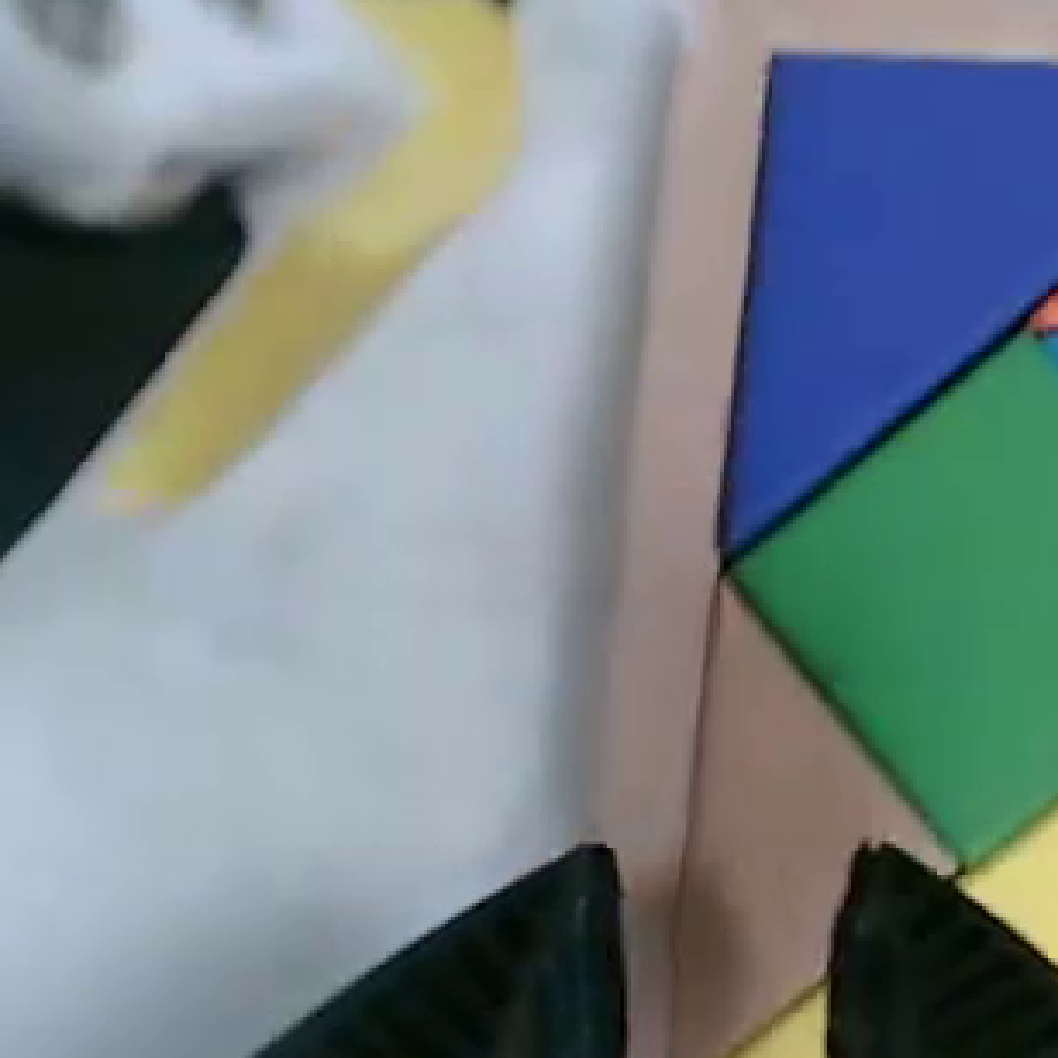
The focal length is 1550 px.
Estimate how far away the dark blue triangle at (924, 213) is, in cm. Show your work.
Actual size ≈ 3.8 cm
Endpoints: (791, 53), (1018, 326)
Size in the image = √((1018 - 791)² + (326 - 53)²) = 355 px
Distance from the camera = focal length × actual size / size in the image = 1550 × 3.8 / 355 = 16.6 cm
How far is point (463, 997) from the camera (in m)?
0.113
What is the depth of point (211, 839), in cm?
18.4
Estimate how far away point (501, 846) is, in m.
0.180
